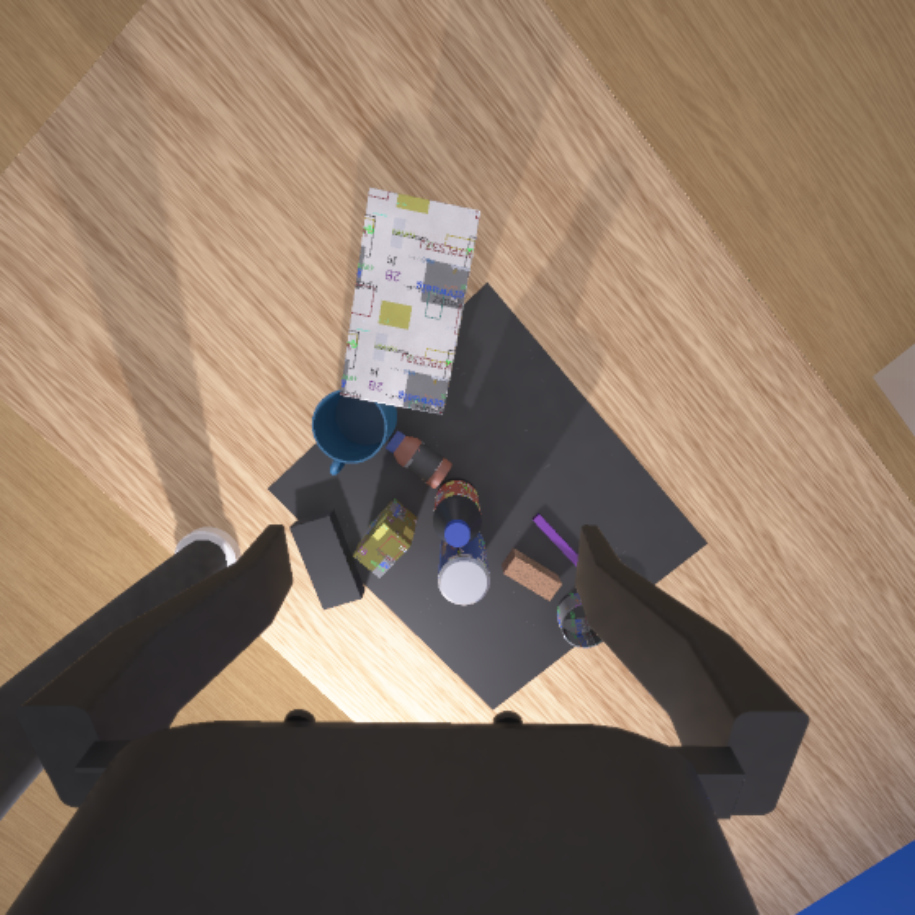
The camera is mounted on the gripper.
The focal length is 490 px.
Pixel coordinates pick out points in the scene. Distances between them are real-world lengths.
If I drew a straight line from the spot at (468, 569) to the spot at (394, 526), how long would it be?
108mm.

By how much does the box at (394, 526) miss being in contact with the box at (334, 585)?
38mm.

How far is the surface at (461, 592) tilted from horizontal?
1°.

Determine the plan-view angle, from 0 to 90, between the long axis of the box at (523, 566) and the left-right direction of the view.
33°.

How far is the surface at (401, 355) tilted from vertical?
90°.

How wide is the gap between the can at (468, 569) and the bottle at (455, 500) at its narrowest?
10mm.

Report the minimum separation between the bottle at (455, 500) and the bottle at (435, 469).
8mm.

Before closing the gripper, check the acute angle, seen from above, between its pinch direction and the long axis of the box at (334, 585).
73°.

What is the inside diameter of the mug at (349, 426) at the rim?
85mm.

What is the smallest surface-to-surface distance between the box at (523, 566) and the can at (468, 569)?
33mm.

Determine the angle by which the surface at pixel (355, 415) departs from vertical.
90°.

